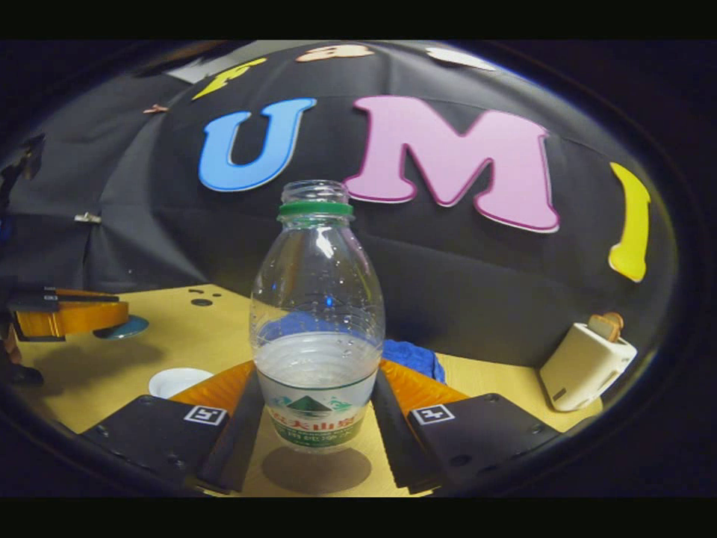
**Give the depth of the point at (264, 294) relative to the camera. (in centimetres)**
approx. 9.9 cm

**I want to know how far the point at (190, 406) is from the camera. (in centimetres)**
approx. 6.2 cm

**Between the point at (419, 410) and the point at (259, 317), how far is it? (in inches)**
approx. 3.2 in

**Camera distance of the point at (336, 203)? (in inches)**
approx. 4.1 in

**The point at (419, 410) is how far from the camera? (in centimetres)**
approx. 7.8 cm

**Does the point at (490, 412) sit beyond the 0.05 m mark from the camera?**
yes

